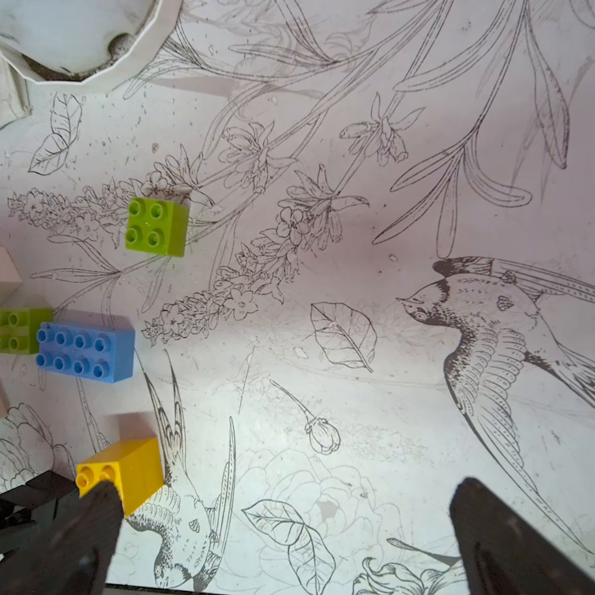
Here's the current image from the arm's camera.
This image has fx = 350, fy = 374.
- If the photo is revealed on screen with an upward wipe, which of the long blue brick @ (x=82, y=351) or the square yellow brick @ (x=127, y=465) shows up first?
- the square yellow brick
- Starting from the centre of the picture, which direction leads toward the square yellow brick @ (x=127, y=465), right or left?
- left
